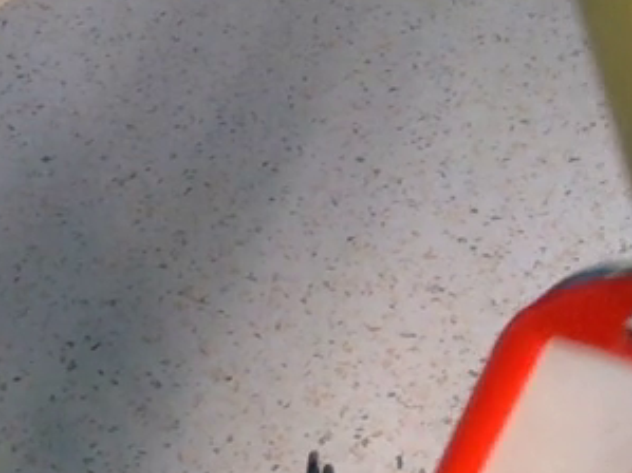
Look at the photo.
Along the camera's viewing axis, the key at (x=588, y=455) is 69 mm out.
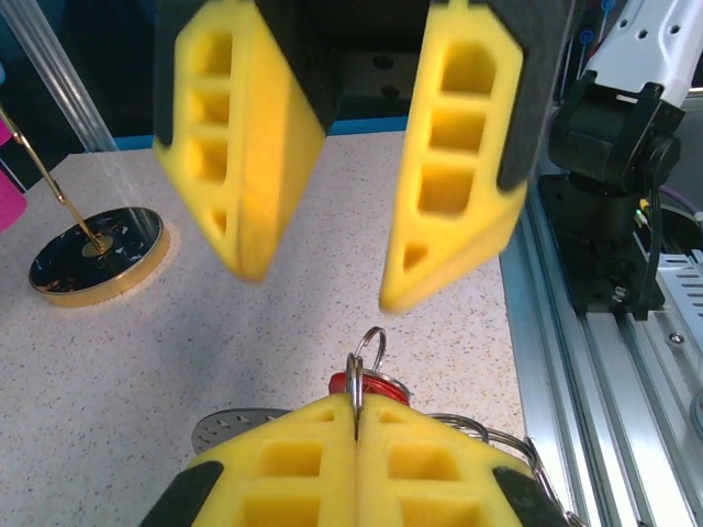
Along the camera's viewing axis, the metal rail at (x=615, y=362) is 323 mm out.
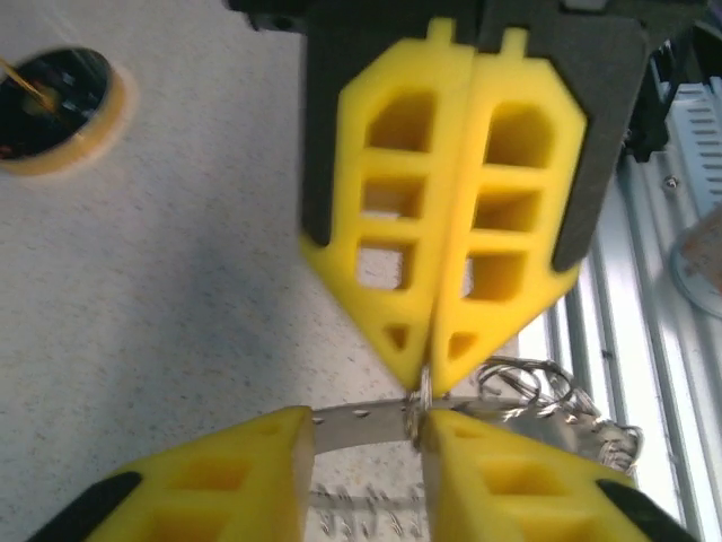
Along the camera's viewing axis, the point at (x=503, y=300) is 80 mm out.
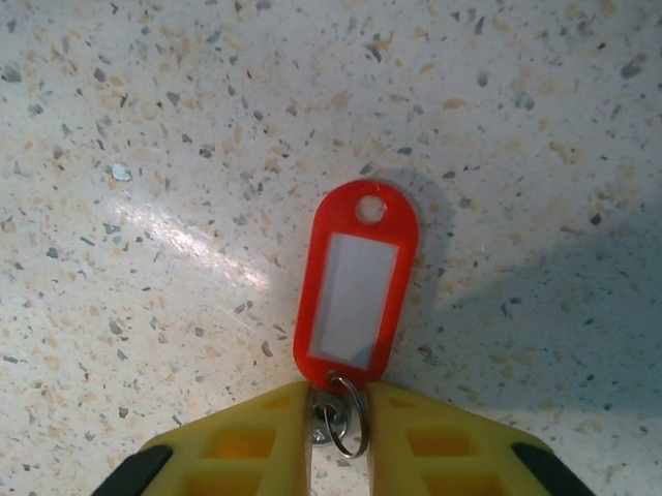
Along the camera's viewing axis, the point at (x=197, y=281) is 94 mm out.
